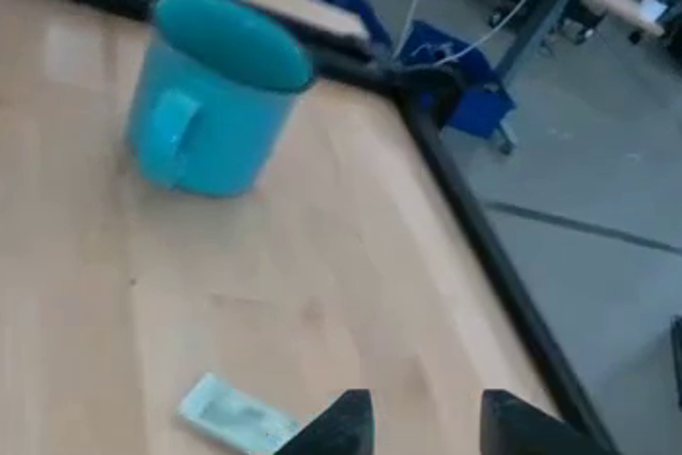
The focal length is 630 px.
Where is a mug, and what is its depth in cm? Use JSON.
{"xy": [239, 92], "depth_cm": 37.0}
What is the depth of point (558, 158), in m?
3.364
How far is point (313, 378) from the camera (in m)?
0.378
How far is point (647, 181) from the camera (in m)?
3.787
